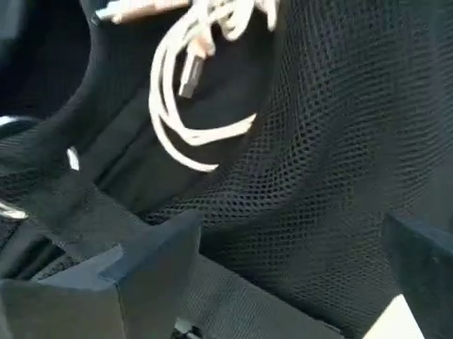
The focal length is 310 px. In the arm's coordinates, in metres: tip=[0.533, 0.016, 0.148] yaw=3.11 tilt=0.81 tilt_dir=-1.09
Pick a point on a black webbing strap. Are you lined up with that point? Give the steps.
Black webbing strap: at (251, 312)
Spot straight below the gripper: (328, 238)
Error right in the image ≈ -0.039 m
Error up in the image ≈ -0.033 m
Image right, in the arm's axes = (cos(yaw), sin(yaw)) = (cos(3.11), sin(3.11)) = (-1.000, 0.032)
Image up, in the arm's axes = (-sin(yaw), cos(yaw)) = (-0.032, -1.000)
Move = error right × image right + error up × image up = -0.039 × (-1.000, 0.032) + (-0.033) × (-0.032, -1.000) = (0.040, 0.032) m
New position = tip + move = (0.533, 0.016) + (0.040, 0.032) = (0.573, 0.048) m
Distance to move = √(0.040² + 0.032²) = 0.051 m
Lined up (within 0.02 m)? 0.051 ≥ 0.02, so no
